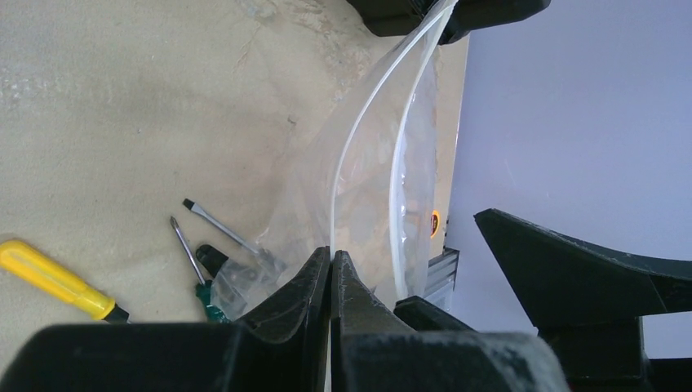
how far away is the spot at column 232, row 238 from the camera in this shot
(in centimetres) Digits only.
35.3
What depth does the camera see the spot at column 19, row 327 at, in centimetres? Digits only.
24.1
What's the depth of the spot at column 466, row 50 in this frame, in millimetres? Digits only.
674
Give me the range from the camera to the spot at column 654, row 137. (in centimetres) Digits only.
56.5
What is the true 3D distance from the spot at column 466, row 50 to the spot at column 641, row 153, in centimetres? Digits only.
34.8
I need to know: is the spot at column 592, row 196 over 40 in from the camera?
no
